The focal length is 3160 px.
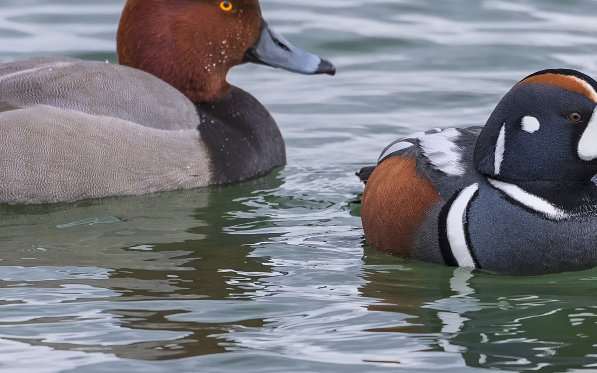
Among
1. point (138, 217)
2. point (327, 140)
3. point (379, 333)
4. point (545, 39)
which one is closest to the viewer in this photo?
point (379, 333)

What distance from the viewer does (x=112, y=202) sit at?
1665 centimetres

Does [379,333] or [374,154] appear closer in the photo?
[379,333]

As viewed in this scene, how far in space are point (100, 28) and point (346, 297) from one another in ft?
34.8

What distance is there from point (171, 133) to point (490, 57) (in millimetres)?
5738

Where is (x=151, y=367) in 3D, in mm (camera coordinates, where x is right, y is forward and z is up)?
(-539, 11597, -662)

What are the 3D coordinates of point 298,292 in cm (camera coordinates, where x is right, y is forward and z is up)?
(0, 1361, -46)

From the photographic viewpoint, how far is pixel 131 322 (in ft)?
41.6

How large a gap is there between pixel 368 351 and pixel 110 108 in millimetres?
5034

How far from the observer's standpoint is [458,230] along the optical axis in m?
14.1

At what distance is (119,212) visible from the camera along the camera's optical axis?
16.4 metres

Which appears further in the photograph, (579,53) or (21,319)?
(579,53)

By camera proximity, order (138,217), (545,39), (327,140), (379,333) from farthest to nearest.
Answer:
(545,39), (327,140), (138,217), (379,333)

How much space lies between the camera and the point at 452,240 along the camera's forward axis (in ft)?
46.3

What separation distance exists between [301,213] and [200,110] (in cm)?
185

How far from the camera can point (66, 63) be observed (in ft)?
56.5

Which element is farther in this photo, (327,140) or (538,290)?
(327,140)

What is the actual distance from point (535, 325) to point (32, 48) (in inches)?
403

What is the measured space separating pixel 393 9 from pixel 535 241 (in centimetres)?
1115

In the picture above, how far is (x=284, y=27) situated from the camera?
78.4ft

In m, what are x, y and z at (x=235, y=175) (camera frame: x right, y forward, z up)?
(-0.35, 17.64, 0.06)

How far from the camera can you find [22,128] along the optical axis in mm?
16267

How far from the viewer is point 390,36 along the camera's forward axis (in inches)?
928
